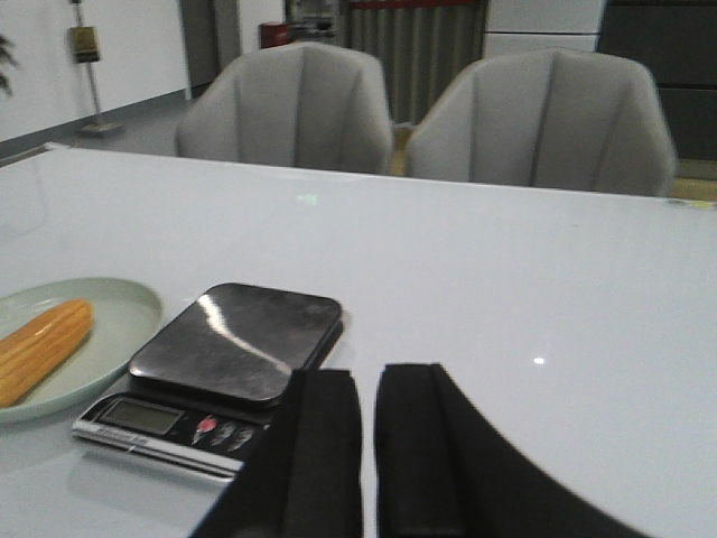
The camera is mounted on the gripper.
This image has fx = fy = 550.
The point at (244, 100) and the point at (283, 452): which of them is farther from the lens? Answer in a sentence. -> The point at (244, 100) is more distant.
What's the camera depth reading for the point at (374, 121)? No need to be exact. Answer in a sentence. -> It's roughly 112cm from the lens.
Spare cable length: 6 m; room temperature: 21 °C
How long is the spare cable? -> The spare cable is 6 m long.
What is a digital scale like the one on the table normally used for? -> It is used for weighing things, such as food ingredients.
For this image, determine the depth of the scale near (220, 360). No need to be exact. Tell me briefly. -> About 43cm from the camera.
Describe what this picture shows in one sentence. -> A black gripper reaches over a white table holding a small digital scale and a pale green plate with an orange-brown, elongated item on it, with two light grey chairs on the far side.
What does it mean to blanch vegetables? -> Briefly boiling them, then cooling them in ice water.
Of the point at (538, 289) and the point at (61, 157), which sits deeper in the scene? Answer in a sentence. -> That would be the point at (61, 157).
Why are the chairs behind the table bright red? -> The chairs behind the table are light grey, not bright red.
